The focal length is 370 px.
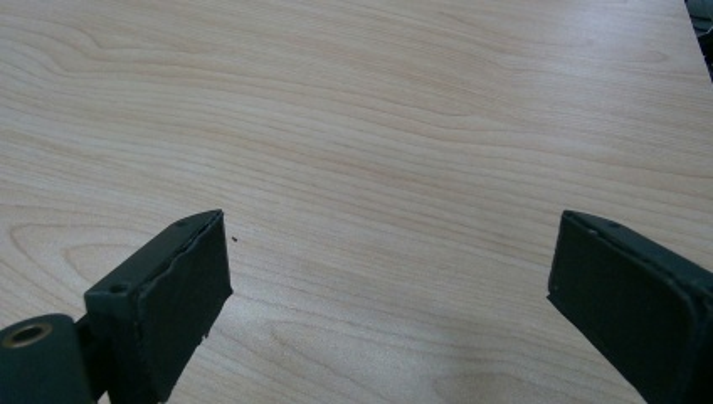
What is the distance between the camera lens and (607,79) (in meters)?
0.205

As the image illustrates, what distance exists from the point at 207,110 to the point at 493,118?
14.7 centimetres

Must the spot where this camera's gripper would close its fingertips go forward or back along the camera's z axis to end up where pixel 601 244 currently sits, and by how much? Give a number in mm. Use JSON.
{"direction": "back", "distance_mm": 38}

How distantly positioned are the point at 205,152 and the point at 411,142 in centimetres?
9.8

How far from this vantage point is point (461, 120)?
0.185 meters

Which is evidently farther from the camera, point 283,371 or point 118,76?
point 118,76

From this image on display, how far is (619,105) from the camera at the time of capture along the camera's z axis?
19.3 cm

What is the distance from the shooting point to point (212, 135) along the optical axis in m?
0.178

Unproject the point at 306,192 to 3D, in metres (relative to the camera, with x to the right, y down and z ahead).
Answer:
(-0.021, -0.004, 0.159)

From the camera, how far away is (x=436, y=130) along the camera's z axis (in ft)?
0.594

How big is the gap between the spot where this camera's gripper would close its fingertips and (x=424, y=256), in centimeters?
3.8

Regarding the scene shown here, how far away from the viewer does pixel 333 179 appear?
16.4 centimetres

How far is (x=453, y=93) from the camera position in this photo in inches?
7.75

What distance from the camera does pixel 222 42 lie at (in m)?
0.222

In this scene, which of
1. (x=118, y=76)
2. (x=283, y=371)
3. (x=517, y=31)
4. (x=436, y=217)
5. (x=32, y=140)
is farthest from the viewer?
(x=517, y=31)

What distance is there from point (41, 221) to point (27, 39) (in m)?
0.148

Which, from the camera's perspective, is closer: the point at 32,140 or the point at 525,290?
the point at 525,290

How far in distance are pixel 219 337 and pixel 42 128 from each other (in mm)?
148

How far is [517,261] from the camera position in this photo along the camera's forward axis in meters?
0.141

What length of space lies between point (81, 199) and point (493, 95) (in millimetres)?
205

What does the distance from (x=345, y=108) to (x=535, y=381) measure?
0.143 m

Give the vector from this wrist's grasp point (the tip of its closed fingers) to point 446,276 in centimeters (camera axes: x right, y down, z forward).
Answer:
(2.5, 2.2, 2.6)

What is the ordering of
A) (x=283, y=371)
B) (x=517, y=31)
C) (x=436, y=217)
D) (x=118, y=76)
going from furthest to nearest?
1. (x=517, y=31)
2. (x=118, y=76)
3. (x=436, y=217)
4. (x=283, y=371)

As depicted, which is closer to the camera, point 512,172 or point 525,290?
point 525,290

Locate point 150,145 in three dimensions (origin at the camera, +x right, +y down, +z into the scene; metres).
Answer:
(-0.098, -0.027, 0.174)

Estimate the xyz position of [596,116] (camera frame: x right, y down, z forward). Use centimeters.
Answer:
(12.4, -4.4, 18.8)

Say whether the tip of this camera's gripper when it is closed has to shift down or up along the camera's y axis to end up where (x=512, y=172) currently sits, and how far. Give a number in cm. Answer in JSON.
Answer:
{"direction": "up", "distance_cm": 2.0}
